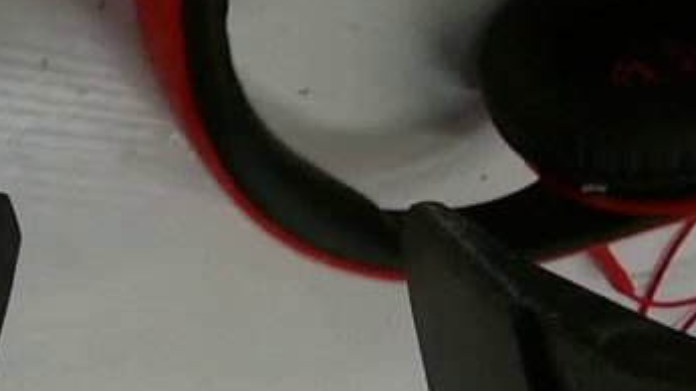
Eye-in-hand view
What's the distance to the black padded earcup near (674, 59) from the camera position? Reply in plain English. Roughly 205 mm.
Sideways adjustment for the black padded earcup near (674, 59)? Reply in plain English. 120 mm to the right.
